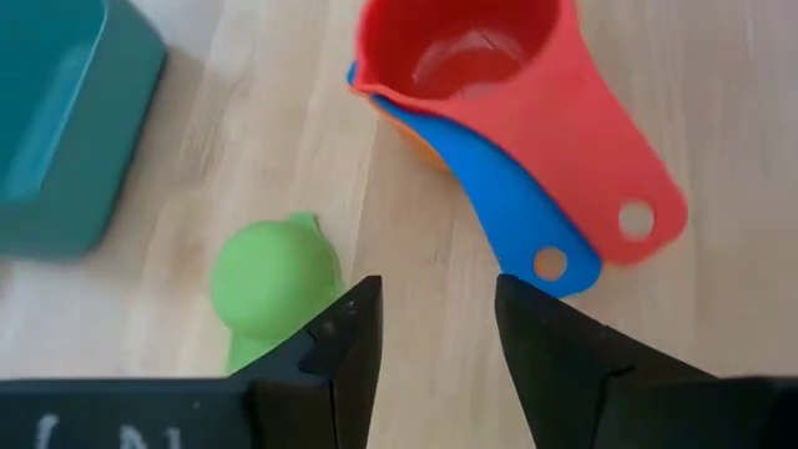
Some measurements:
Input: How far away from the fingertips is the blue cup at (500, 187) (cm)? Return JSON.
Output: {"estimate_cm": 3.9}
